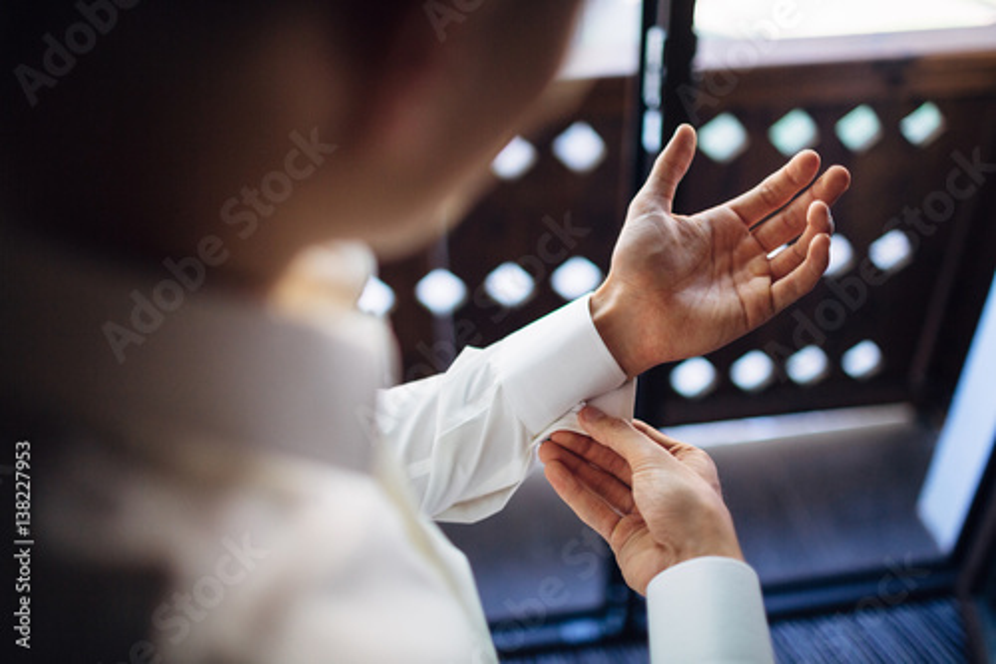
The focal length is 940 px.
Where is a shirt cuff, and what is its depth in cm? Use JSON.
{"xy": [556, 365], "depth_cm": 57.9}
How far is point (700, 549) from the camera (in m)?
0.529
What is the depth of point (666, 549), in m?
0.547
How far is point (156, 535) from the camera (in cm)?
44.2
